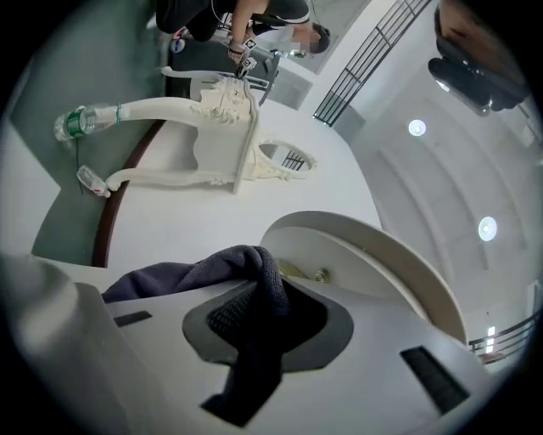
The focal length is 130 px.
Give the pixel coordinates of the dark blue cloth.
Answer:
[174,276]

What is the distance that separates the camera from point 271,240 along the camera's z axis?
242 mm

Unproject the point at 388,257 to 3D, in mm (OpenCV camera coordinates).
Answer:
(95, 33, 81)

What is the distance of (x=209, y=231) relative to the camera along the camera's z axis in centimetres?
57.1

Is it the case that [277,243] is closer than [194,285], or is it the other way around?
[194,285]

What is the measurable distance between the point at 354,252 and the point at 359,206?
5.240 ft

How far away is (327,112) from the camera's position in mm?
2989

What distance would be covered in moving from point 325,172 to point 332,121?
3.33 metres

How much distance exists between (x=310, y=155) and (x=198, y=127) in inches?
47.61

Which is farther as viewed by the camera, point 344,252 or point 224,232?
point 224,232

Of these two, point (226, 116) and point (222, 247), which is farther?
point (222, 247)

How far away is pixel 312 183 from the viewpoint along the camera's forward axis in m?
1.13

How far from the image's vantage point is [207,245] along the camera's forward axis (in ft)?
1.76

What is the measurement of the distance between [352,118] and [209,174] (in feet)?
15.79

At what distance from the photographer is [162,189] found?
0.55m

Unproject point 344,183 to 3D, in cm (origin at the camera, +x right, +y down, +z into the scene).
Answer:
(92.6, -41.0, 146.3)

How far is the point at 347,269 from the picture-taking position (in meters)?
0.10

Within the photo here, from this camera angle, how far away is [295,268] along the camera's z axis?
0.568 feet
